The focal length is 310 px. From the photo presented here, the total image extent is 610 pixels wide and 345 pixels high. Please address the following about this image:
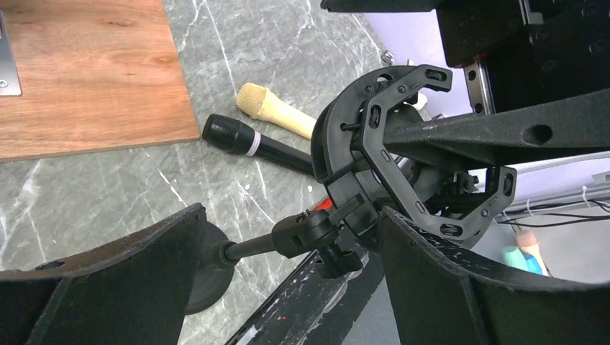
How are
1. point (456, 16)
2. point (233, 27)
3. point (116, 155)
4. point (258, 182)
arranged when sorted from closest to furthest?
point (456, 16) → point (116, 155) → point (258, 182) → point (233, 27)

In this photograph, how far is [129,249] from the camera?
8.9 cm

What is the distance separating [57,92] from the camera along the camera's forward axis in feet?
1.09

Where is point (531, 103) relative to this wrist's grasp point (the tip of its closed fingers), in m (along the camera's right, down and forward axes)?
(0.120, -0.053, 0.004)

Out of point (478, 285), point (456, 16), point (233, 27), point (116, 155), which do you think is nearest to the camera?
point (478, 285)

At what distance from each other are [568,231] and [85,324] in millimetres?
1146

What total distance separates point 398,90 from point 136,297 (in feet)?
0.45

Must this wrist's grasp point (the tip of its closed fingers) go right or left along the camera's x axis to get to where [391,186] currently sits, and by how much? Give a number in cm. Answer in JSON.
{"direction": "right", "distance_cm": 4.5}

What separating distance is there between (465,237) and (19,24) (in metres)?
0.47

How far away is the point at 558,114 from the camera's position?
116mm

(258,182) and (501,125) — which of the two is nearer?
(501,125)

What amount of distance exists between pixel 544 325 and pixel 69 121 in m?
0.41

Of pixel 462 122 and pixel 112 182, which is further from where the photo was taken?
pixel 112 182

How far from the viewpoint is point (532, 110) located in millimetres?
121

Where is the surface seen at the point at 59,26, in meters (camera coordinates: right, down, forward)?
(-0.281, -0.170, 0.353)

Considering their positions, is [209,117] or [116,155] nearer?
[116,155]

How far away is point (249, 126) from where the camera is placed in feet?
1.40

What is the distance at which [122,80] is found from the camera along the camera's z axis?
374 mm

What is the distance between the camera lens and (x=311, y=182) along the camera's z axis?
50.2 cm

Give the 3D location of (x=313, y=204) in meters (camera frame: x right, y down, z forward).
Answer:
(0.014, 0.047, 0.492)

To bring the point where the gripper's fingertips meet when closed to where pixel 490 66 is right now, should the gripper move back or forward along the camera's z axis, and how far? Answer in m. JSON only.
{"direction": "forward", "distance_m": 0.024}

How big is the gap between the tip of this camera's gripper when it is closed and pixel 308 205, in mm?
339

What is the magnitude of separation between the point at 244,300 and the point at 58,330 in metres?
0.36

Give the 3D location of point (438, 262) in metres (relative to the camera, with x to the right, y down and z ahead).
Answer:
(0.036, 0.024, 0.083)

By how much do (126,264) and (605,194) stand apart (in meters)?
0.86

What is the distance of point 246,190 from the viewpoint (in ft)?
1.43

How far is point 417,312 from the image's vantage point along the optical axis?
0.10m
